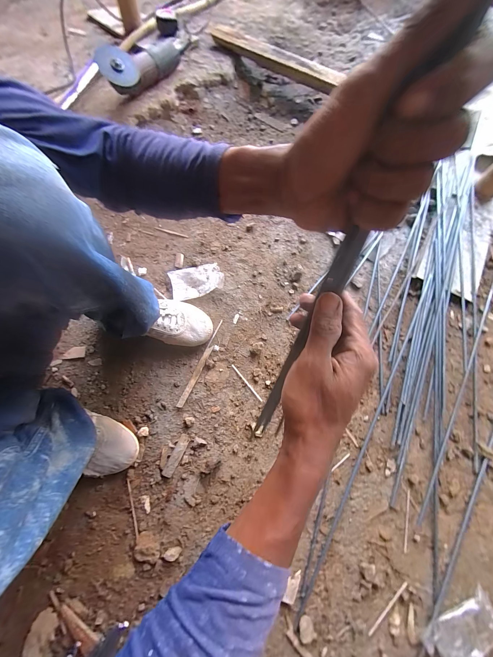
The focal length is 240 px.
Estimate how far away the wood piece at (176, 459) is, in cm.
50.9
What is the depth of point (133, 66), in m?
0.670
